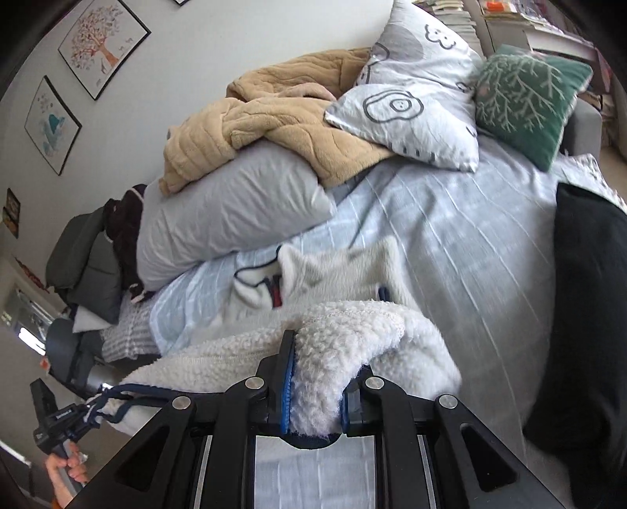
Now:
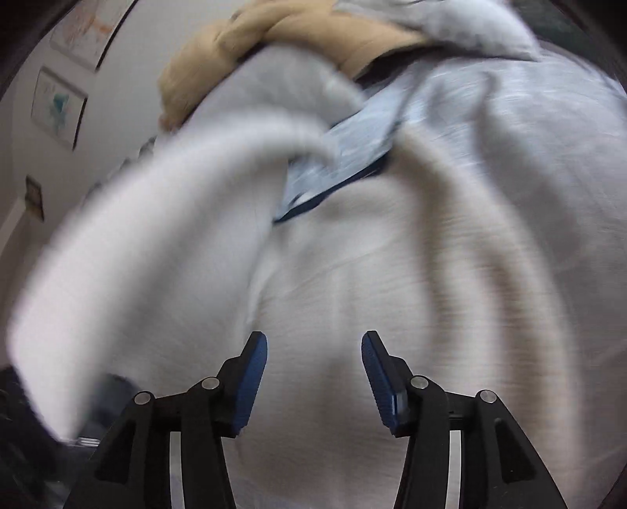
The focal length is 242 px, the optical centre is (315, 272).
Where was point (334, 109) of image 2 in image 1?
[316, 216]
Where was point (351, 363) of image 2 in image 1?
hidden
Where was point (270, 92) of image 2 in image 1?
[267, 193]
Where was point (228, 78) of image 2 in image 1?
[230, 166]
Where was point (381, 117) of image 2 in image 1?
[349, 225]
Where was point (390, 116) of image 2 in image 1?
[356, 224]
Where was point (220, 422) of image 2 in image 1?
on the gripper
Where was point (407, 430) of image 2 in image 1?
on the gripper
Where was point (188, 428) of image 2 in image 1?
on the gripper
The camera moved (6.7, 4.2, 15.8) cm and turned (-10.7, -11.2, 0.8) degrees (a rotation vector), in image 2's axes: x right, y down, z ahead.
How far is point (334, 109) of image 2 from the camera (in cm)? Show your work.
In image 1: (316, 216)
Lens distortion: too large to triangulate
Estimated depth ~ 32.1 cm
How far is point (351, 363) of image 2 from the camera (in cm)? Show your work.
In image 1: hidden, so can't triangulate
Estimated depth ~ 16.7 cm
